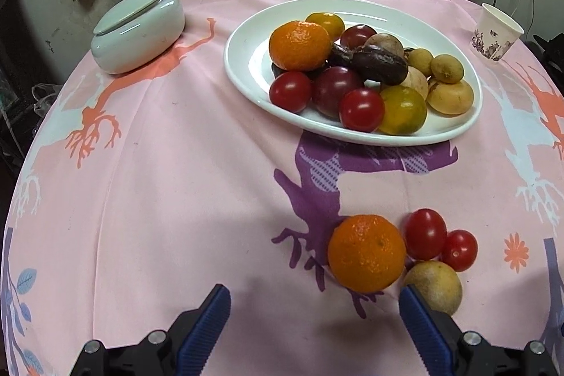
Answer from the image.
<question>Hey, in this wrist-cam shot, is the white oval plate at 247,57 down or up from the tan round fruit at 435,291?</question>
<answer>up</answer>
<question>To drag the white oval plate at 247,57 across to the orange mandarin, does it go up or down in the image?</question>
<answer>down</answer>
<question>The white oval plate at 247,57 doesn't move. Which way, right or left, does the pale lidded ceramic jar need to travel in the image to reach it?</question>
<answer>right</answer>
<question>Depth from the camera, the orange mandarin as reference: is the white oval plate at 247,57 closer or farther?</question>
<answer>farther</answer>
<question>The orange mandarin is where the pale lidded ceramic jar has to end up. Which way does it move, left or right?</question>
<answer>right</answer>
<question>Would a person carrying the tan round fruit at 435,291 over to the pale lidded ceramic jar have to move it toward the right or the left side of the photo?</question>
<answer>left</answer>
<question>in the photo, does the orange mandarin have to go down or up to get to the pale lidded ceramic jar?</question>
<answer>up</answer>
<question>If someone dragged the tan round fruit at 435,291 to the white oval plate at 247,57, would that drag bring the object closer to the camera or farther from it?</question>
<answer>farther</answer>
